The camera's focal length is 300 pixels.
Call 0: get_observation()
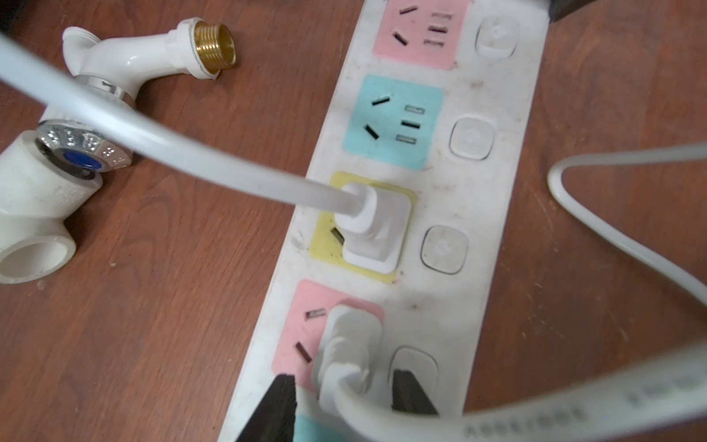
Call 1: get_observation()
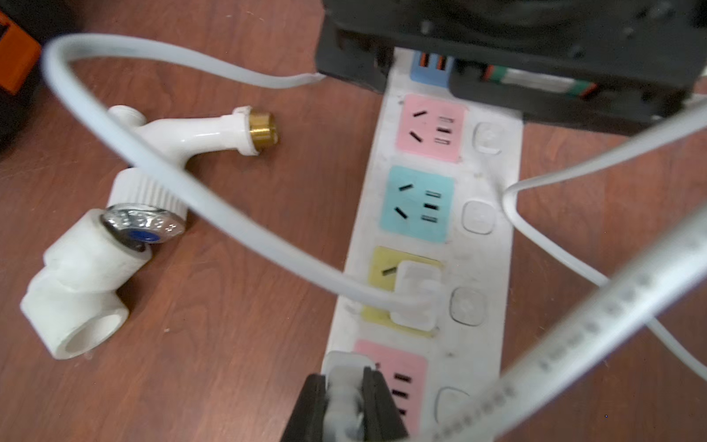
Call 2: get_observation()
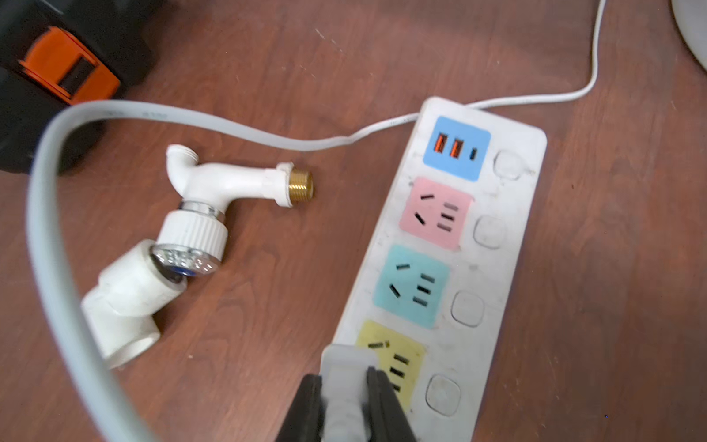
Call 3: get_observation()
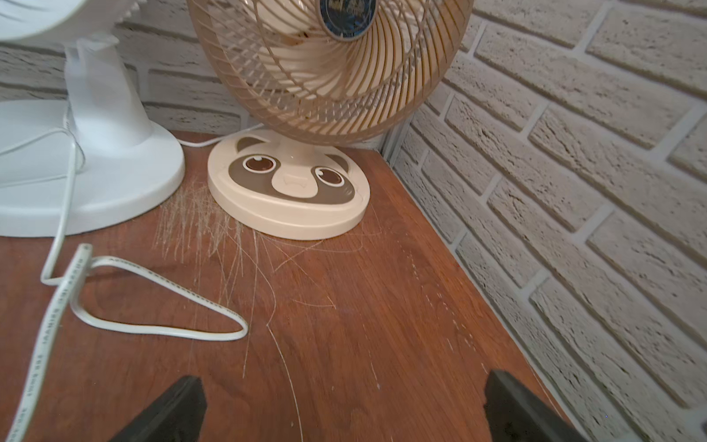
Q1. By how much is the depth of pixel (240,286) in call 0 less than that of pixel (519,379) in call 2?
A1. 0.026 meters

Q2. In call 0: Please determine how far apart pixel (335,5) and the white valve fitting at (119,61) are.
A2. around 0.120 meters

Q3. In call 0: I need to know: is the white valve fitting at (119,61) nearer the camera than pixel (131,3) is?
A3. yes

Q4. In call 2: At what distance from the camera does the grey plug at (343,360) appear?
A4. around 0.096 meters

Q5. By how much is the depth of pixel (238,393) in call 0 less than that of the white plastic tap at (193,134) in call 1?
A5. 0.068 meters

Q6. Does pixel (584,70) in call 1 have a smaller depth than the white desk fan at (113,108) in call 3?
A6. yes

